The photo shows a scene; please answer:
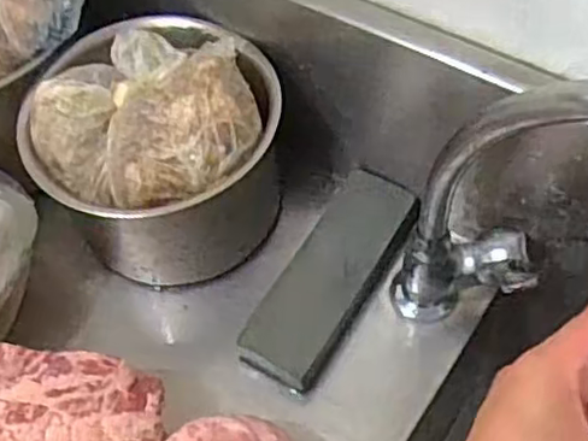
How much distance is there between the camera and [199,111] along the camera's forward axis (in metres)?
0.458

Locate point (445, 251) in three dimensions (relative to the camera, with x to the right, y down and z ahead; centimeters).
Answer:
(8.8, 1.8, 45.6)

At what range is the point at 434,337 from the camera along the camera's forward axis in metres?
0.498

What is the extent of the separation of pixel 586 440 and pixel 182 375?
26.3 cm

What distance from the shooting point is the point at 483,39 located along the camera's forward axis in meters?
0.434

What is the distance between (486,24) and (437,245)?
12.6 cm

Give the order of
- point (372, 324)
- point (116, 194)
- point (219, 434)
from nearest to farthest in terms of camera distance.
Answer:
1. point (219, 434)
2. point (116, 194)
3. point (372, 324)

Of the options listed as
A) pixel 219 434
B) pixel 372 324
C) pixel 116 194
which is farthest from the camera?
pixel 372 324

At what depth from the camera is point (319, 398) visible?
49.3 centimetres

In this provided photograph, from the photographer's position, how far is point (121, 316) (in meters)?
0.509

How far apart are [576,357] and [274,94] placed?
250 millimetres

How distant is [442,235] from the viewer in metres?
0.446

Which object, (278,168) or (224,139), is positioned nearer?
(224,139)

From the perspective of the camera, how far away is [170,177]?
45.3 cm

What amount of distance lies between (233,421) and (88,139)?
18.7 cm

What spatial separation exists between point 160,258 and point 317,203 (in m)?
0.124

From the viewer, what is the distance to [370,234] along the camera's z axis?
1.684 feet

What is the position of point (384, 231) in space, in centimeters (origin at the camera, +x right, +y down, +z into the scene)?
(6.0, 0.8, 51.5)

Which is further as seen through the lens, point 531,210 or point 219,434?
point 531,210

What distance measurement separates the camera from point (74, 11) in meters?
0.495

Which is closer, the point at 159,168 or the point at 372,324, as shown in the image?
the point at 159,168

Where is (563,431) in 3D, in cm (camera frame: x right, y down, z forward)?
(10.5, 8.3, 30.4)

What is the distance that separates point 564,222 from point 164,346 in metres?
0.258
